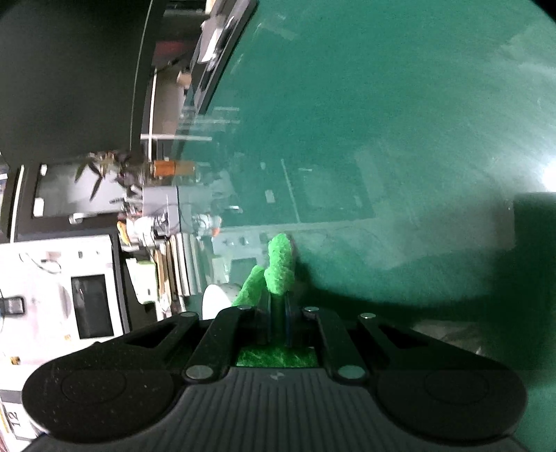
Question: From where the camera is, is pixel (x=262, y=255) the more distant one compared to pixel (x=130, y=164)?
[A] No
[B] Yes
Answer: A

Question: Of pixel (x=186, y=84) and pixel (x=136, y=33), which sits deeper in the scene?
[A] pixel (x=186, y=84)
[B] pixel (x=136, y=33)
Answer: A

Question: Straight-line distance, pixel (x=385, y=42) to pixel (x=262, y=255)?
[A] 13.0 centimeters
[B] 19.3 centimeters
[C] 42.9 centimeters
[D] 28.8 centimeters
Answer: B

